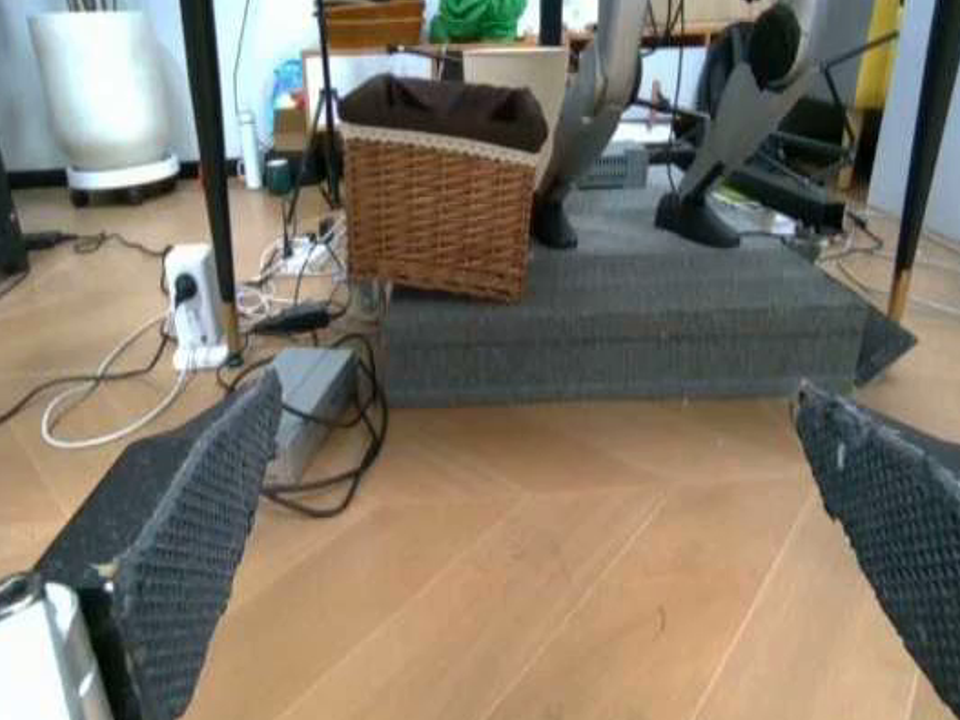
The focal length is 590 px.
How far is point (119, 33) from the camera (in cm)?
200.2
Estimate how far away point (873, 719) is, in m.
0.509
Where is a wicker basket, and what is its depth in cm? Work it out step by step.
Location: (438, 205)
Endpoints: (348, 202), (529, 224)
Apparent size = sqrt((529 - 348)**2 + (224 - 202)**2) = 182 px
Physical size ~ 28.3 cm
Distance = focal length * physical size / apparent size = 590 * 28.3 / 182 = 91.7 cm
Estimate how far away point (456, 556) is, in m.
0.682
